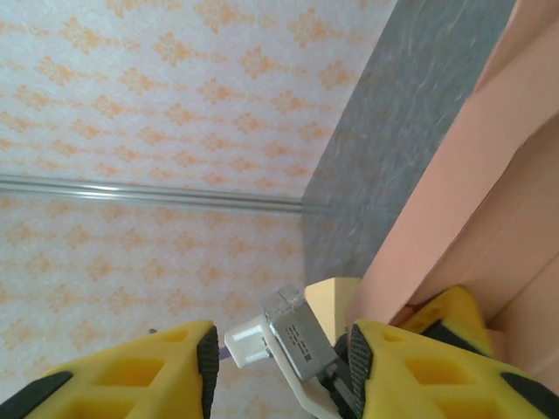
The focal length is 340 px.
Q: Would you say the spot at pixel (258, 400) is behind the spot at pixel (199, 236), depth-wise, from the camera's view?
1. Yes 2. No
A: 2
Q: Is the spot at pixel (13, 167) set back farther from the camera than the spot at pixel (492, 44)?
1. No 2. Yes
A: 2
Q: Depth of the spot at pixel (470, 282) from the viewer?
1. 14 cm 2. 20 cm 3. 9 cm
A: 2
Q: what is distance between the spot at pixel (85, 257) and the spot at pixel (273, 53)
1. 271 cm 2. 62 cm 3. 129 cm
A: 2
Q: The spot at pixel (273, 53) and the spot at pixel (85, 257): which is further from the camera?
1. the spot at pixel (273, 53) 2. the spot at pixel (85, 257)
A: 2
